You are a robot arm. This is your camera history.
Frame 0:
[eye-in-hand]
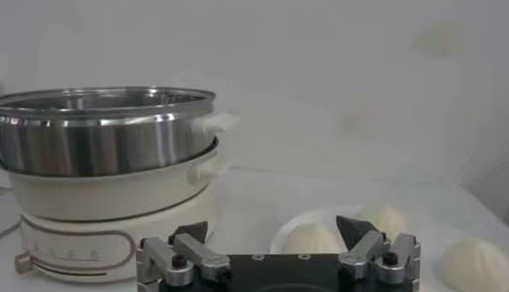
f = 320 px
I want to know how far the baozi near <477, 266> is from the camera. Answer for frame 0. 39.0 cm.
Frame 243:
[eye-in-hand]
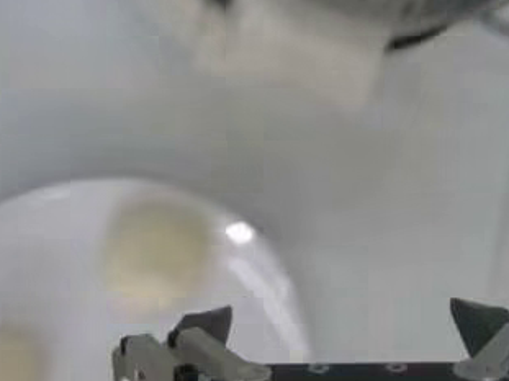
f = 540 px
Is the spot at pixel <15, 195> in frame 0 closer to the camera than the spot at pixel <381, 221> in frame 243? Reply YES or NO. YES.
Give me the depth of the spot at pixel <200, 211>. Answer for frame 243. 42.6 cm.
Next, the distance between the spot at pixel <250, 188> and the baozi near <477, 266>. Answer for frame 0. 42.8 cm.
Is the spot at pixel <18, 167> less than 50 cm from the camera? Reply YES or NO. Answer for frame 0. YES.
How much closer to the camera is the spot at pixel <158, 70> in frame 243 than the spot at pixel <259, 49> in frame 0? 29.5 cm.
